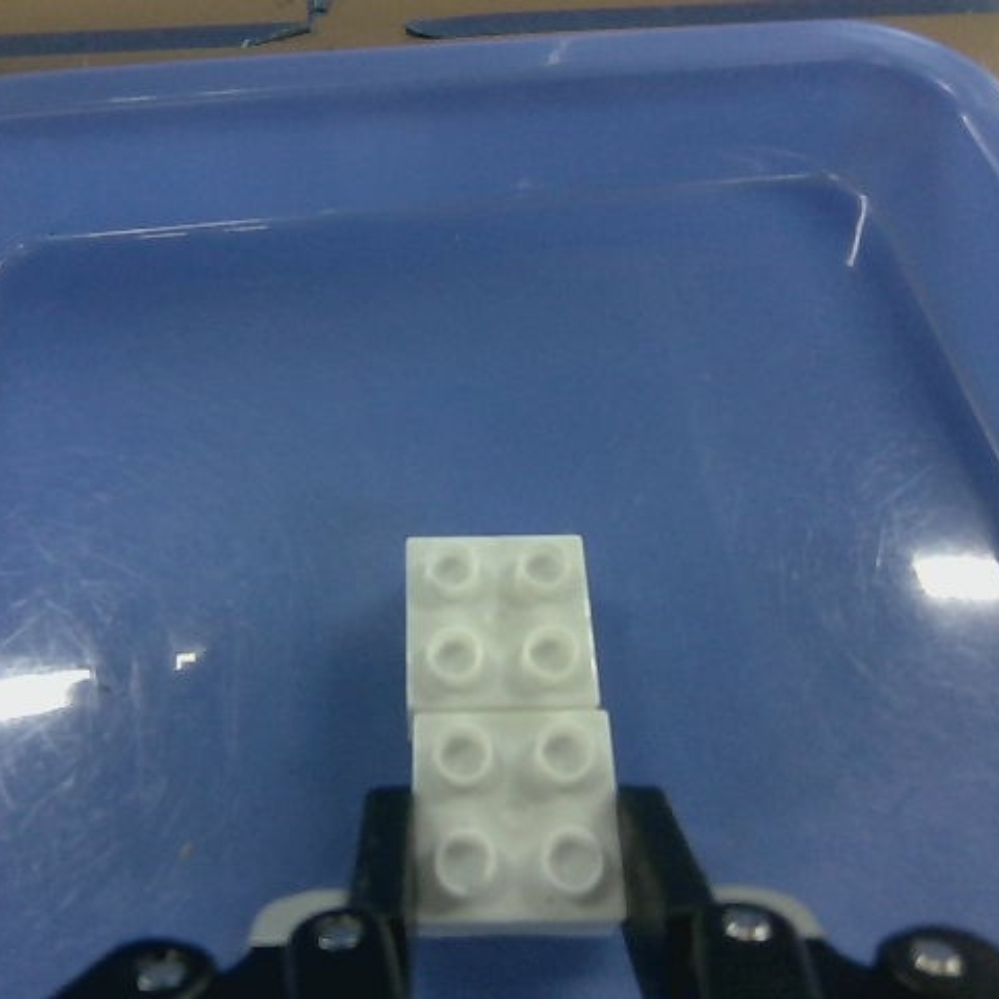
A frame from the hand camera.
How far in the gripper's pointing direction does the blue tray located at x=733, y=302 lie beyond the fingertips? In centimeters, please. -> Looks like 8.1 cm.
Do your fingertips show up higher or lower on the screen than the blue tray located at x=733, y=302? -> The fingertips are lower in the photo.
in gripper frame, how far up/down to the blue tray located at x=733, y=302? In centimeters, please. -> Move 9.6 cm up.
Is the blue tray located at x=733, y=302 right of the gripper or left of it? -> Easy: right.
